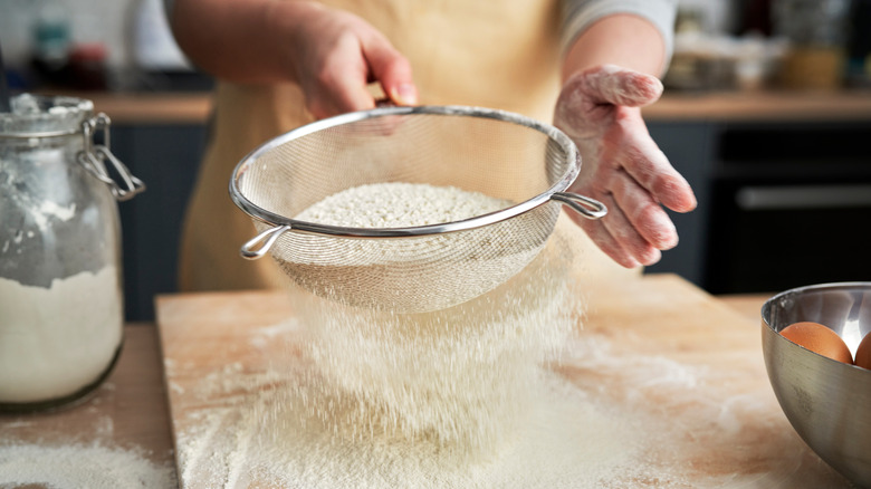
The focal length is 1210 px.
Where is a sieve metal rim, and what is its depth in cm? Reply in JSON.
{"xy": [420, 229], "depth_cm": 73.7}
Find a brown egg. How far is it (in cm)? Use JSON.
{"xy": [819, 341], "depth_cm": 76.8}
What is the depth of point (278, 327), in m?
0.999
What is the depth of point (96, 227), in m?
0.838
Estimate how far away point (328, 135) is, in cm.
93.6
